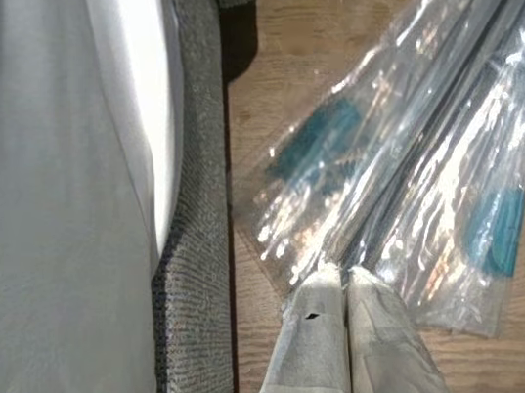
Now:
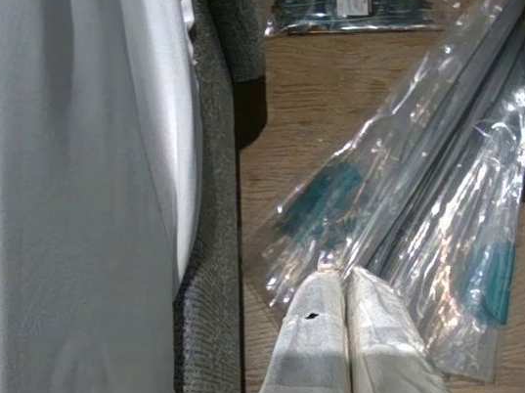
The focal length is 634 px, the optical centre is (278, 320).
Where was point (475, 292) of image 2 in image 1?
[481, 243]
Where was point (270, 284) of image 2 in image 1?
[262, 235]
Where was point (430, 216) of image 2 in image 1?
[436, 161]
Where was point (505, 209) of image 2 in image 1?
[517, 153]
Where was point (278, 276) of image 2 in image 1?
[270, 225]
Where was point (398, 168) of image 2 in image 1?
[401, 105]
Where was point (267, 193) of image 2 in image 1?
[259, 131]
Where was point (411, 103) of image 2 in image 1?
[417, 31]
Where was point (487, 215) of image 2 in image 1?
[497, 160]
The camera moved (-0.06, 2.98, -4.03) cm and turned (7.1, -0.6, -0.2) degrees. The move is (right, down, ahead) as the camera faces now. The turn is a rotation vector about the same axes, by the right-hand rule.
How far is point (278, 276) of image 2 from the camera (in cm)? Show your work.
In image 1: (270, 225)
Lens distortion: small
Without the rotation = (270, 225) rotated by (-7.1, 0.6, 0.2) degrees = (277, 304)
Disparity in y = 304 - 276 = 28 px
Pixels from centre = 304 - 320 = -16 px
Depth = (focal length * move down - pixels from centre * move ahead) / disparity = (634 * 2.98 - (-16) * (-4.03)) / 28 = (1889.32 - 64.48) / 28 = 1824.84 / 28 = 65.2 cm
